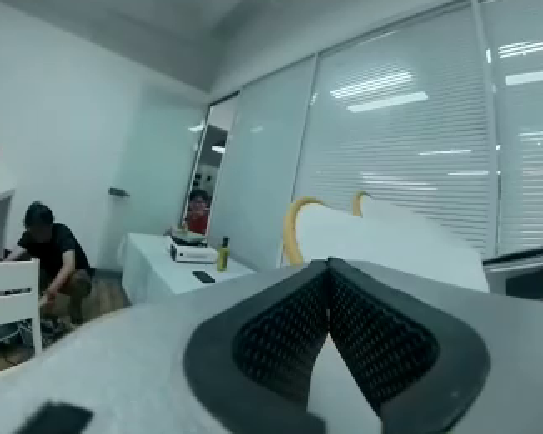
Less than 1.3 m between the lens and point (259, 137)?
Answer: No
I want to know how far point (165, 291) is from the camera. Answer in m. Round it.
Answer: Maybe 1.2 m.
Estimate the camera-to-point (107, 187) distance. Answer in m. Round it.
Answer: About 2.5 m from the camera.
